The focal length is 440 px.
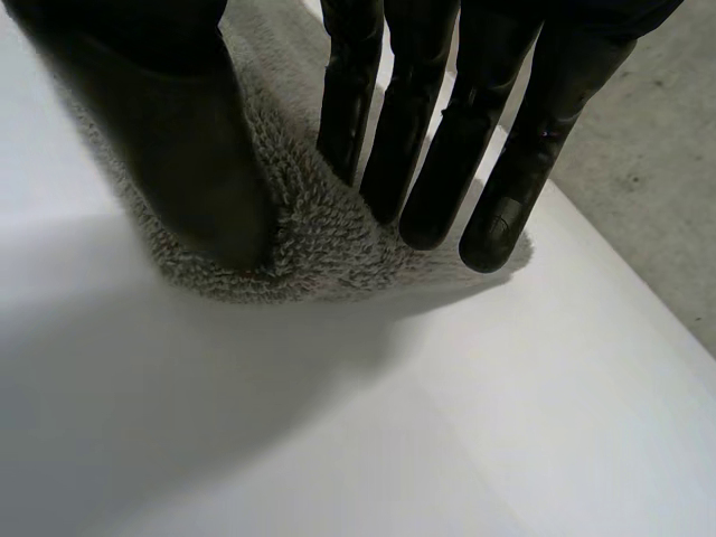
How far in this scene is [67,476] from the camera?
5.76 inches

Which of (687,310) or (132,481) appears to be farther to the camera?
(687,310)

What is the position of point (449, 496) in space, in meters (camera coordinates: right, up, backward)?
(0.047, -0.115, -0.217)

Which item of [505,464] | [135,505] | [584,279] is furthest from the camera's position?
[584,279]

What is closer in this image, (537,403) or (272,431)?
(272,431)

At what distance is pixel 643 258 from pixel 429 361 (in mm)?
483

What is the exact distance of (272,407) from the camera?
190 mm

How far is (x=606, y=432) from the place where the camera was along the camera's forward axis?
0.311 m

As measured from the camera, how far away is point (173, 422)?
16.9cm

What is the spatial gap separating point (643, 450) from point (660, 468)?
1.7 centimetres

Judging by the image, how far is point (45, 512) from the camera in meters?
0.138

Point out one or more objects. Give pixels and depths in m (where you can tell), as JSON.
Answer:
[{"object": "table", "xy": [448, 424], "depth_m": 0.239}, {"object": "towel", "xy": [326, 242]}]

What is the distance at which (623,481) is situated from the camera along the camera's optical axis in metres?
0.290

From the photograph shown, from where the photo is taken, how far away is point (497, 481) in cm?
23.6

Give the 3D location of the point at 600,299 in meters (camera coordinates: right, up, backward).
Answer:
(0.255, -0.036, -0.454)

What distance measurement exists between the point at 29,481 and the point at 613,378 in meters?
0.389

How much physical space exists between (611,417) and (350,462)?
233 mm

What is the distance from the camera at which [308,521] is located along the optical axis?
6.90 inches
